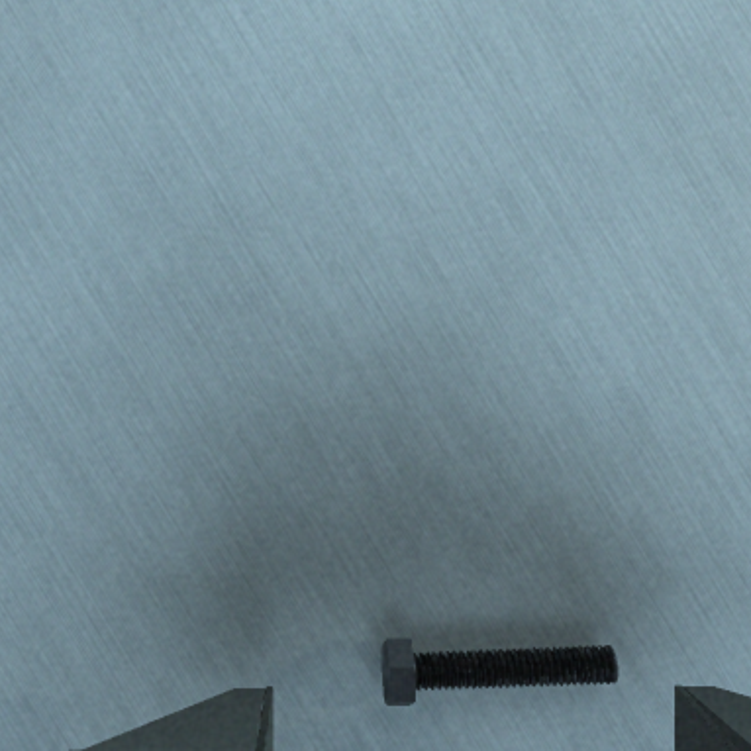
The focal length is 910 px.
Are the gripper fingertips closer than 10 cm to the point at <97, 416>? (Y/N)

Y

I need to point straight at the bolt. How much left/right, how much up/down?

That's 0.4 cm to the right and 0.6 cm up.

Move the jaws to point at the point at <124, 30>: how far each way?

Move the gripper 5.5 cm to the left and 10.8 cm up.

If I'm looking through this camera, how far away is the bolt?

It's about 14.4 cm away.

